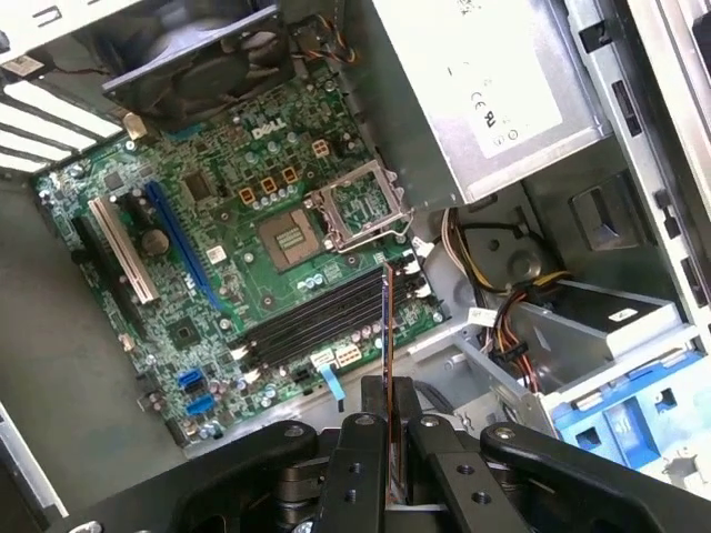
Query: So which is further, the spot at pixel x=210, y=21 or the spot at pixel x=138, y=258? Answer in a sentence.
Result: The spot at pixel x=138, y=258 is further away.
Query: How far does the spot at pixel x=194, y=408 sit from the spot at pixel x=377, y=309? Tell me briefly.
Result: Looks like 168mm.
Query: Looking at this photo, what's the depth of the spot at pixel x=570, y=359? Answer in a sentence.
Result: I'd say 279mm.
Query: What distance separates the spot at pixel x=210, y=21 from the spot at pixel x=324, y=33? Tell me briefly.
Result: 106mm or so.
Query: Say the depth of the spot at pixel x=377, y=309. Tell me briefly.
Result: Roughly 355mm from the viewpoint.
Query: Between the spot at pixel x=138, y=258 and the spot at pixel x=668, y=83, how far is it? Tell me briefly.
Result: roughly 353mm
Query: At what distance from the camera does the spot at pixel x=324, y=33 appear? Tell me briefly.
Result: 285mm, roughly.
